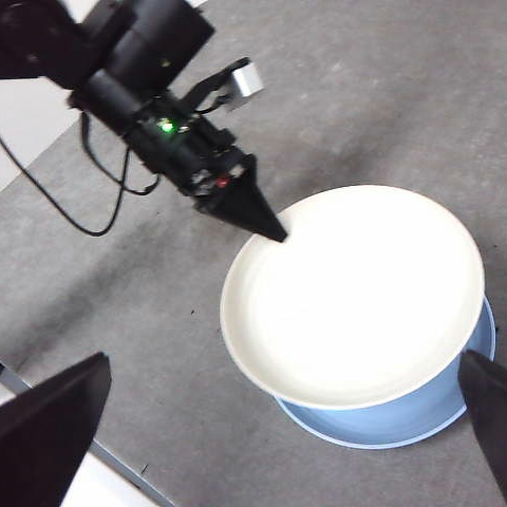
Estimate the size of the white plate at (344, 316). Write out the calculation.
True size ~ 19.9 cm
Opposite edges: (222, 297), (483, 297)
Size in pixels = 483 - 222 = 261 px
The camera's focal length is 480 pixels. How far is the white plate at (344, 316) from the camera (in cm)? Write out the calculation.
Depth = focal length * true size / size in pixels = 480 * 19.9 / 261 = 36.6 cm
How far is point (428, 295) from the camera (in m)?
0.356
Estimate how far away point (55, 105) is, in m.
1.379
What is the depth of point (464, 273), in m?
0.343
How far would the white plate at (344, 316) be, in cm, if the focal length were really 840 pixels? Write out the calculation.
Depth = focal length * true size / size in pixels = 840 * 19.9 / 261 = 64.0 cm
